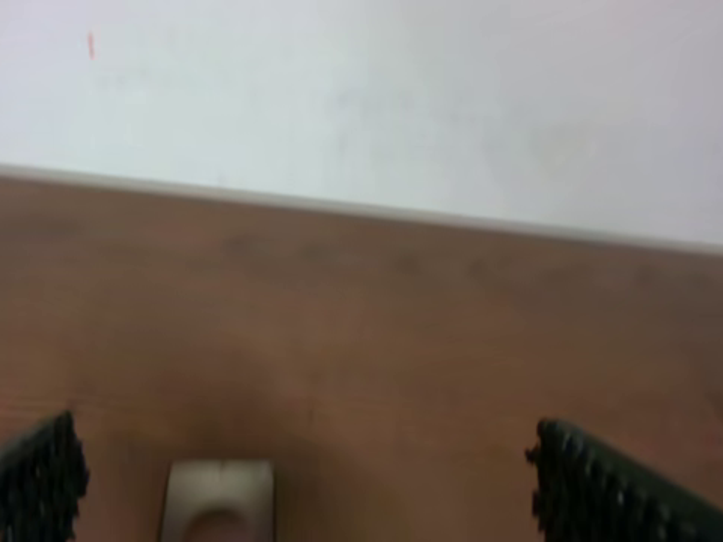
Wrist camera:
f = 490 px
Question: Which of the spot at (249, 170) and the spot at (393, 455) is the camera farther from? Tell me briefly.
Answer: The spot at (249, 170) sits farther back.

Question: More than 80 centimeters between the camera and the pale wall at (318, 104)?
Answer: no

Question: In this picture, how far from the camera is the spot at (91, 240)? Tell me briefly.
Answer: 51.5 centimeters, roughly.

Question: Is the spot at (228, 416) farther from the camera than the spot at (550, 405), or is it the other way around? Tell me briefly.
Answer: The spot at (550, 405) is deeper.

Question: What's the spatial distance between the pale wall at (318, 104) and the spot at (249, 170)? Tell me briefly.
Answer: About 12.2 centimeters apart.

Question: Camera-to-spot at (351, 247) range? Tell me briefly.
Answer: Around 60.3 centimeters.

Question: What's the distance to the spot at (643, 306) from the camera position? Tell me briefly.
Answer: Close to 64.0 centimeters.

